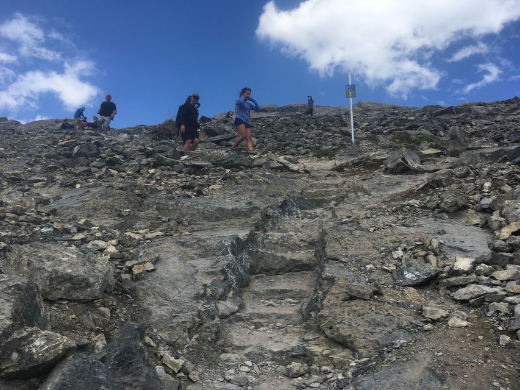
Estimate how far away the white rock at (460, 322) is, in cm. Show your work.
Edge pixels: (447, 323), (471, 323)
True size ≈ 28.6 cm
Size in pixels = 471 − 447 = 24 px
Focal length ≈ 370 px
Depth = focal length × true size / size in pixels = 370 × 28.6 / 24 = 440.9 cm
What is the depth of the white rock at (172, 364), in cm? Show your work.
Edge pixels: (162, 358), (182, 367)
True size ≈ 25.7 cm
Size in pixels = √((182 − 162)² + (367 − 358)²) = 22 px
Depth = focal length × true size / size in pixels = 370 × 25.7 / 22 = 432.2 cm
